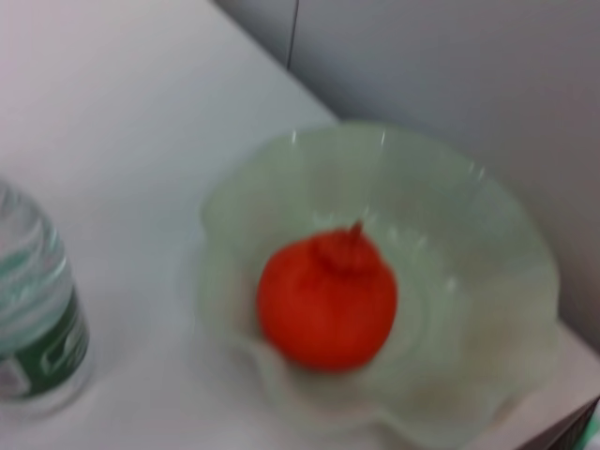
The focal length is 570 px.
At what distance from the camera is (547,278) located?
34.3cm

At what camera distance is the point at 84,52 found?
18.88 inches

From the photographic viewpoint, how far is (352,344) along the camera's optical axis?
31.5 cm

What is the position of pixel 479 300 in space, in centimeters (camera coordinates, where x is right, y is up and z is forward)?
(11.2, -4.8, 37.0)

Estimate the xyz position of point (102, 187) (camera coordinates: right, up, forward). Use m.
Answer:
(-0.143, 0.027, 0.402)

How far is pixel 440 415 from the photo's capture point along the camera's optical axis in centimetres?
30.1

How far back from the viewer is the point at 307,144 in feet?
1.25

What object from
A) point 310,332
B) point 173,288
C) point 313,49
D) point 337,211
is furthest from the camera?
point 313,49

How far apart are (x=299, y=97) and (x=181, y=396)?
26.8 centimetres

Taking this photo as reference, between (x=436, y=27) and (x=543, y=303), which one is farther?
(x=436, y=27)

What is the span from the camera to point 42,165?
406 millimetres

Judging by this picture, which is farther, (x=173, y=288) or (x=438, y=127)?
(x=438, y=127)

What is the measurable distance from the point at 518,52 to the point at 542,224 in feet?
0.41

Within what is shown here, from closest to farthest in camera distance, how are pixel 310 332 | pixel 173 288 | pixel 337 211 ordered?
pixel 310 332
pixel 173 288
pixel 337 211

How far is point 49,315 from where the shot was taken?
9.80 inches

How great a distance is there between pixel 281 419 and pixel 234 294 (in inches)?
3.02

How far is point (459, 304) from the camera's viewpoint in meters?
0.38

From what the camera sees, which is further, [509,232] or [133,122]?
[133,122]

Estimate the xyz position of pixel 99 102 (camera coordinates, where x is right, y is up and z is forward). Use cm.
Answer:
(-16.2, 9.8, 44.9)

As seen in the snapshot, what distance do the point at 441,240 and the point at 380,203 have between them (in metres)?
0.05

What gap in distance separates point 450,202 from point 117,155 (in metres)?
0.24

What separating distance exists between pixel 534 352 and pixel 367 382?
0.317 feet

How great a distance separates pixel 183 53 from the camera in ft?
1.63
